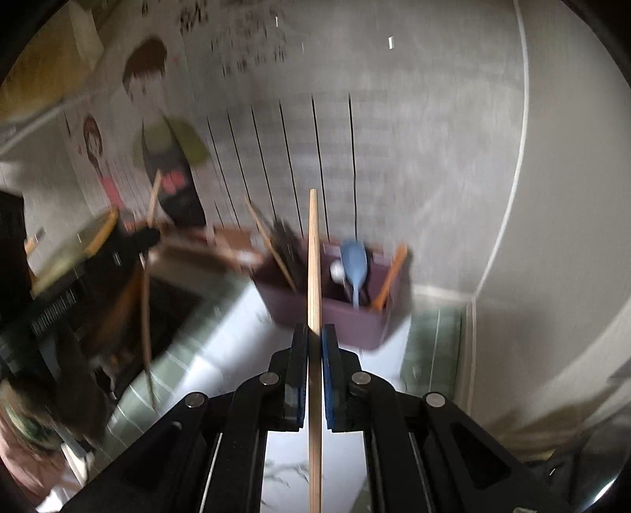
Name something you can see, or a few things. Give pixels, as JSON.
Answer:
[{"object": "dark clutter", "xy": [60, 300]}]

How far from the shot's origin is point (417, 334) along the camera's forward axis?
1.076 ft

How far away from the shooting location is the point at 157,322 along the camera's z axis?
0.396m

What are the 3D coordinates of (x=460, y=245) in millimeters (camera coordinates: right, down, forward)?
(181, -29, 265)

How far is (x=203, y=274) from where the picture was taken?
50.6 cm

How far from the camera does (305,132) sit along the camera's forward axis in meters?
0.250

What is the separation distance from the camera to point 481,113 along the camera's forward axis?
0.516ft

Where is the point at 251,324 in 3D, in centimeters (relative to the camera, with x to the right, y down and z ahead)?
(-10.8, 9.4, 39.1)

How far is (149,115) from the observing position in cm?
29.8

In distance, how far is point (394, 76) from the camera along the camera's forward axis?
170 mm

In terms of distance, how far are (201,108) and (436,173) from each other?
0.324 meters

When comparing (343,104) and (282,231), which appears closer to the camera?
(343,104)

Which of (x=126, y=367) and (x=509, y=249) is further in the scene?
(x=126, y=367)

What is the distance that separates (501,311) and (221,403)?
257 millimetres

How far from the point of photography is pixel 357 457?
0.723ft

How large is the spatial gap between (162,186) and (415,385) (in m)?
0.578

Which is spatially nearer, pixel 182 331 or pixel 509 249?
pixel 509 249

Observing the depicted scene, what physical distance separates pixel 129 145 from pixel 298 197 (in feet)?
1.423
